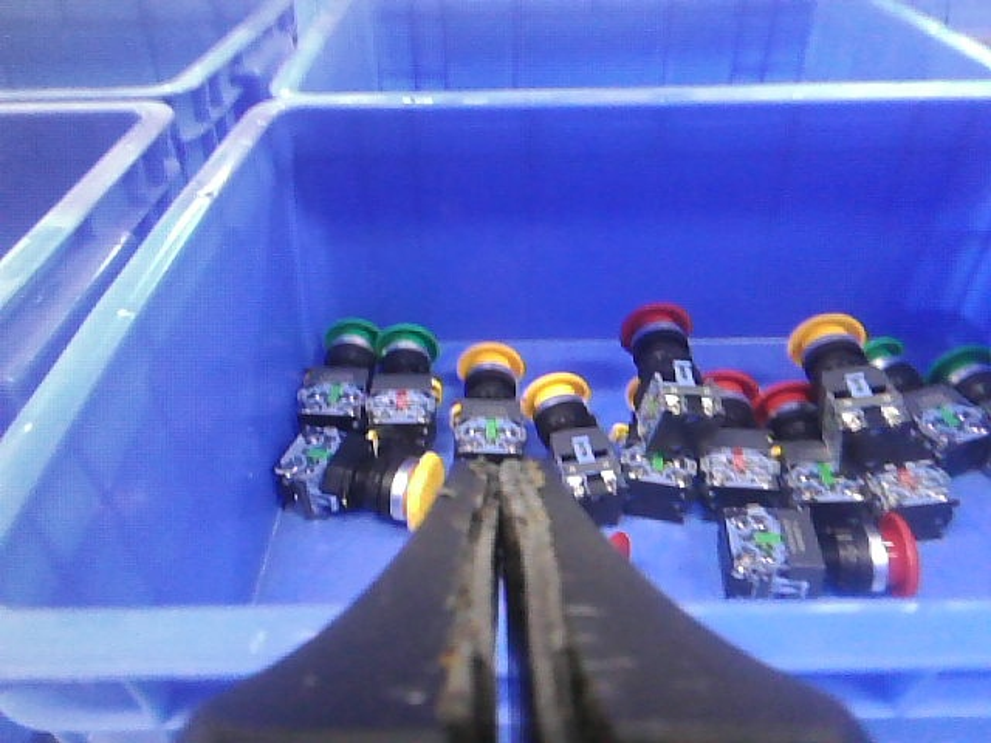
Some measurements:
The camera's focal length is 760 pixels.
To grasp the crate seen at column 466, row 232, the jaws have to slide left.
